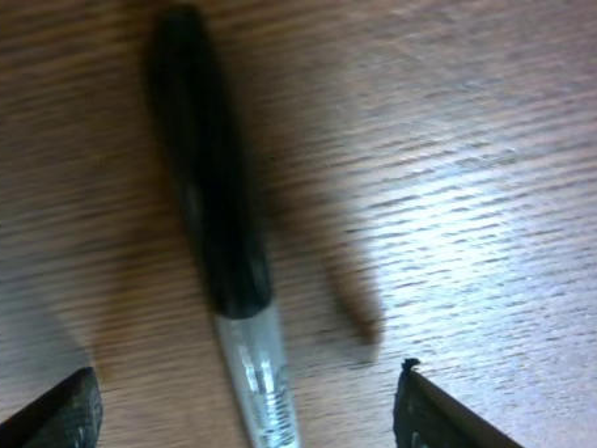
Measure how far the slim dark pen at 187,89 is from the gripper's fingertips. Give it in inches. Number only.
2.5
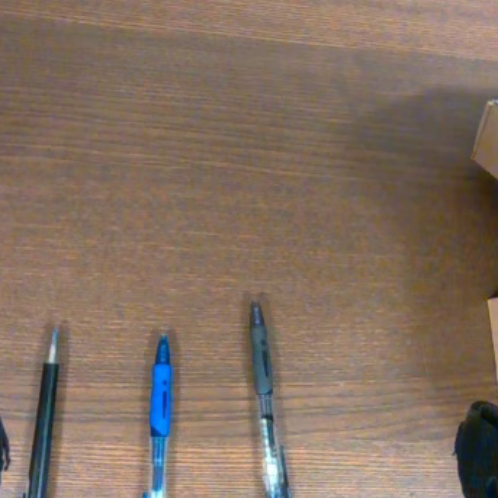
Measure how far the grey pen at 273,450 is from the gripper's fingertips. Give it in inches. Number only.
7.9
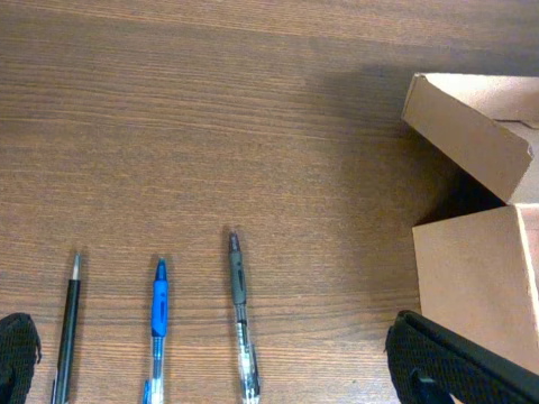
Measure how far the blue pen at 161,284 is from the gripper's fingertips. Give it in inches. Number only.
7.4
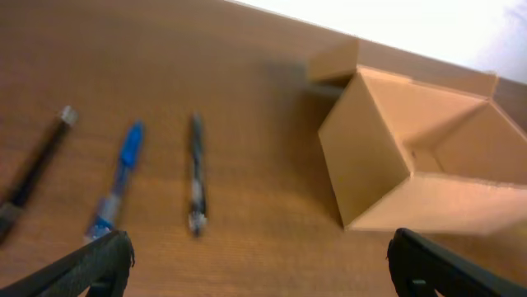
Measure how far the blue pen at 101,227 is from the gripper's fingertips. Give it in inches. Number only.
6.7
